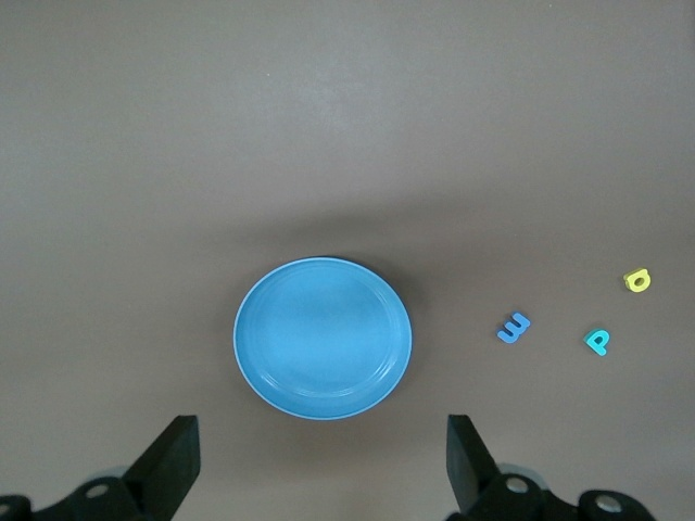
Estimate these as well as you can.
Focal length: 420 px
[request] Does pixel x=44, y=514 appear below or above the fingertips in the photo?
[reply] In the photo, pixel x=44, y=514 is below the fingertips.
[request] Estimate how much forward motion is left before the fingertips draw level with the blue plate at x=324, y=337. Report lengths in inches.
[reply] The blue plate at x=324, y=337: 12.6 inches.
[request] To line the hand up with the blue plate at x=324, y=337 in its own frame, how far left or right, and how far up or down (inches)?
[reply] You'd move 0.8 inches to the left and 1.9 inches down.
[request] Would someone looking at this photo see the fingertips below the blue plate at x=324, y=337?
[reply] Yes.
